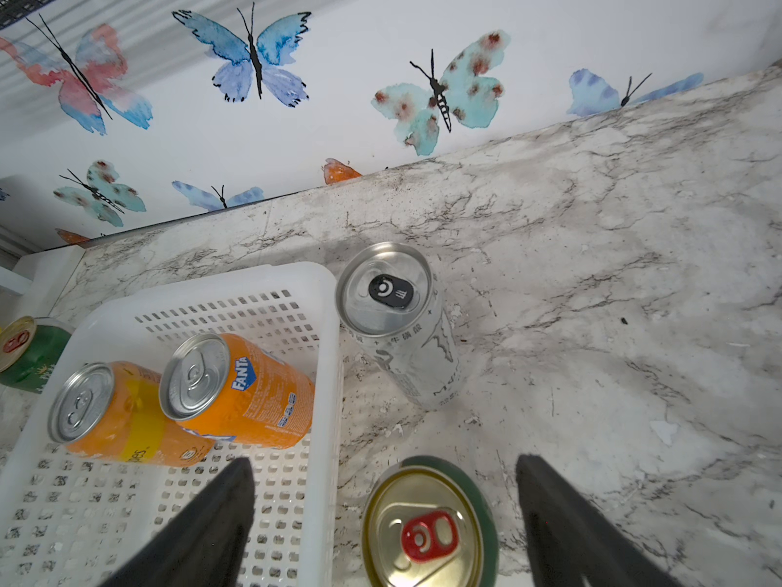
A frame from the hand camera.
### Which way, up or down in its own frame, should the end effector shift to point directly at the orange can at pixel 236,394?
Down

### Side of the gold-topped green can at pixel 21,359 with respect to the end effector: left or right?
Left

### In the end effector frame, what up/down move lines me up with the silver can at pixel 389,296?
1.0 centimeters up

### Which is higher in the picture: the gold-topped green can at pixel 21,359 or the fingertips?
The gold-topped green can at pixel 21,359

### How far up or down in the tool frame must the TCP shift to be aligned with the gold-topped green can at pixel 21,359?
9.4 centimeters down

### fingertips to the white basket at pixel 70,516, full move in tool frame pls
24.2 centimeters left, then 17.4 centimeters down, then 9.2 centimeters forward

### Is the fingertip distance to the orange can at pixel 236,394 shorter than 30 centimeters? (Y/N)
Y

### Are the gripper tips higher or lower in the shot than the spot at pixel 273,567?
Higher

